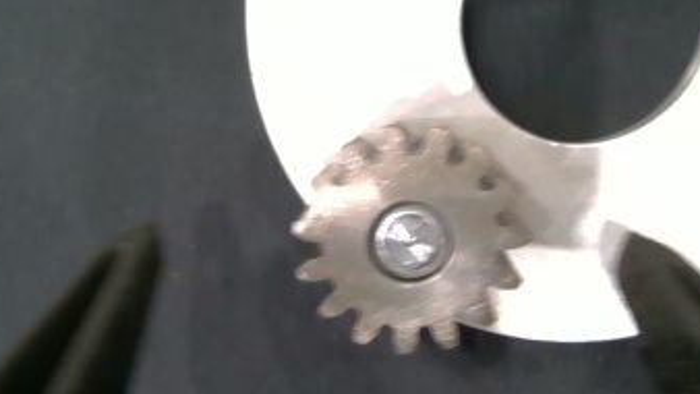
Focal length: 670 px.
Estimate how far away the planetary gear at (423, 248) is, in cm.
11.7
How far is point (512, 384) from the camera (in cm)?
16.3
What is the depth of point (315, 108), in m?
0.142
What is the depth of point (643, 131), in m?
0.138
